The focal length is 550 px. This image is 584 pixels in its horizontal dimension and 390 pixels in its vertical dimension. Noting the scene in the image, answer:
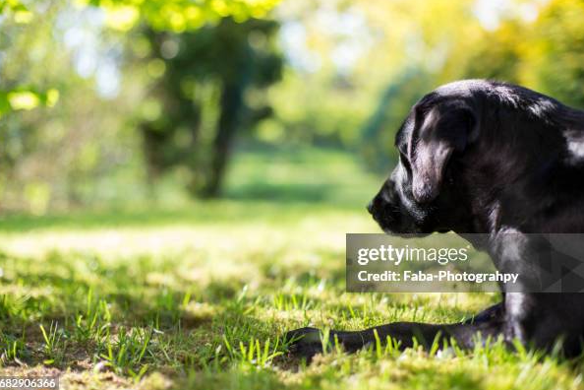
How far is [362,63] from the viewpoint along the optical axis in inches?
1300

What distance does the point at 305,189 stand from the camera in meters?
22.1

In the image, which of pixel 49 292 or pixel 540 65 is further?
pixel 540 65

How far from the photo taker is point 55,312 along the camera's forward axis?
10.2ft

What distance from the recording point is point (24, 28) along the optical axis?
933 centimetres

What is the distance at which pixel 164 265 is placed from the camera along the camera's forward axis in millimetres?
4839

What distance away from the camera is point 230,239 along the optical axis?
6.75 meters

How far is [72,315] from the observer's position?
119 inches

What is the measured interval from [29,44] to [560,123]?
30.8ft

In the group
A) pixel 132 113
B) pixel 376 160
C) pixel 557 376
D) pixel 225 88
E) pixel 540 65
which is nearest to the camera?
pixel 557 376

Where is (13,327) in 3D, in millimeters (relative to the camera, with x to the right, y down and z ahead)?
(-1426, 676, 2837)

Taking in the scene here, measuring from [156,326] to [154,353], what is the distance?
44cm

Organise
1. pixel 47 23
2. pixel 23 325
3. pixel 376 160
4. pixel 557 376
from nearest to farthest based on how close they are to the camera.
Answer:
1. pixel 557 376
2. pixel 23 325
3. pixel 47 23
4. pixel 376 160

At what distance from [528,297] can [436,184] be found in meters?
0.54

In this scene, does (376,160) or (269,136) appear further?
(269,136)

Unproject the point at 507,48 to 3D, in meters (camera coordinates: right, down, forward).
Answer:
(2.75, -1.86, 7.08)

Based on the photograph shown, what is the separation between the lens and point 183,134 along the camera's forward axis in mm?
16066

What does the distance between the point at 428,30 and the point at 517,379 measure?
70.7ft

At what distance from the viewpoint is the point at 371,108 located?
128 ft

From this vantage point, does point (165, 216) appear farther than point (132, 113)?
No

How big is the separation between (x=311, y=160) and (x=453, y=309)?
30343 mm

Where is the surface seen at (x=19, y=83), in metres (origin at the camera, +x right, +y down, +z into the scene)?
(-4.56, -1.86, 9.27)

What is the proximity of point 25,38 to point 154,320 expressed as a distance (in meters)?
8.08
